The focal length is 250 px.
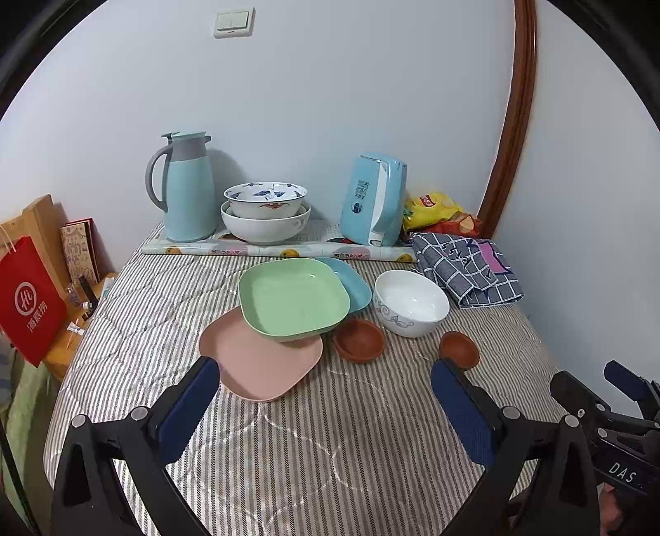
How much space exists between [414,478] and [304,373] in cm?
18.7

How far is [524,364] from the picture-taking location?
0.353 meters

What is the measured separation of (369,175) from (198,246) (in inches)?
14.93

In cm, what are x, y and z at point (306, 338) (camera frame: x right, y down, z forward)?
(-2.6, 6.9, 33.4)

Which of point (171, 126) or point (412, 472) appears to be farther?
point (171, 126)

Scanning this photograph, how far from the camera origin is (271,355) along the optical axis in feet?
1.048

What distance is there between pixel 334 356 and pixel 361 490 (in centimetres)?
18.2

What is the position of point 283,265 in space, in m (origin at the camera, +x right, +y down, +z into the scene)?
(-0.065, -0.032, 0.384)

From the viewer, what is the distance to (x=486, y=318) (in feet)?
1.442

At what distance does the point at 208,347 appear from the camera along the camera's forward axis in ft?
0.985

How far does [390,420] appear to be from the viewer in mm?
269

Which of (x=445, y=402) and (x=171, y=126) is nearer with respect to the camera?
(x=445, y=402)

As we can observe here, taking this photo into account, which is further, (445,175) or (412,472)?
(445,175)

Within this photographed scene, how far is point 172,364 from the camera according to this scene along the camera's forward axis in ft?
0.926

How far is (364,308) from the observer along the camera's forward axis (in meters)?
0.414

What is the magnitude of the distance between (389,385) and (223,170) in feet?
1.920

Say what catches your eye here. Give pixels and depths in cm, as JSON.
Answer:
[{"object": "pink plate", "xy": [264, 363], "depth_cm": 30.9}, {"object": "tilted green plate", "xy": [294, 300], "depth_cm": 36.0}, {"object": "thermos jug", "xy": [186, 188], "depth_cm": 43.1}]

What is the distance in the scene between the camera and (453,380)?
0.285 ft
